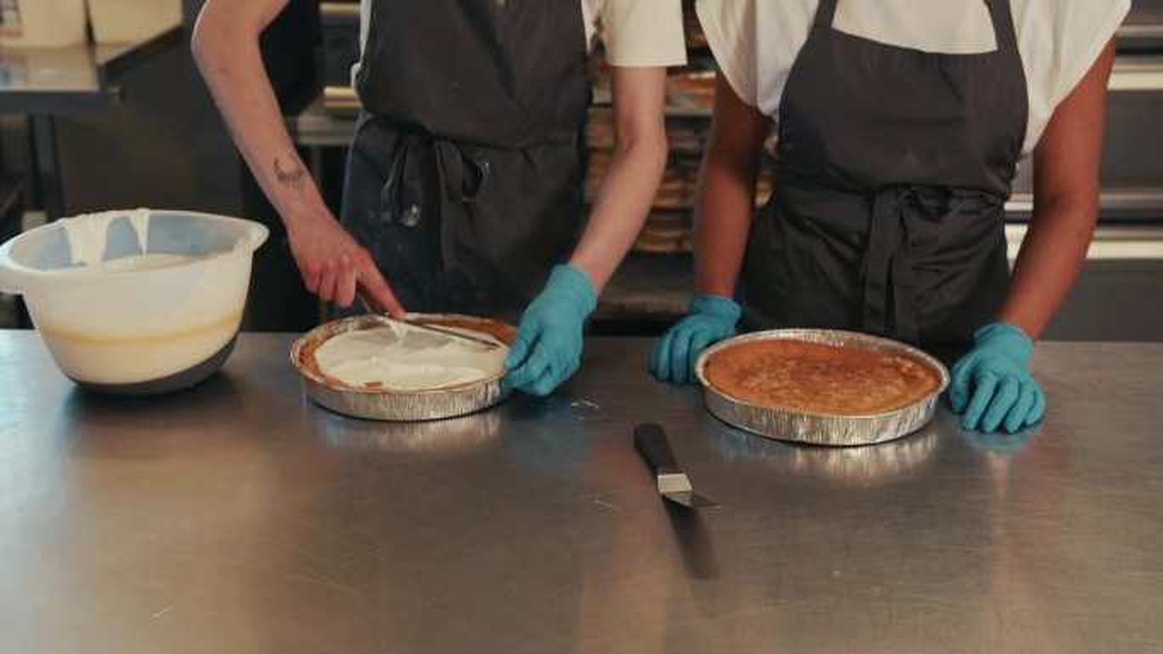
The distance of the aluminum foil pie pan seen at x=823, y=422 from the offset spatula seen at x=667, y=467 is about 0.17 m.
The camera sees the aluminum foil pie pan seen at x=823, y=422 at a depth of 2.02 m.
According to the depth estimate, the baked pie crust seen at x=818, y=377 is 2.12 m from the camera.
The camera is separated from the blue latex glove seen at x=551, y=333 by 2.13 m.
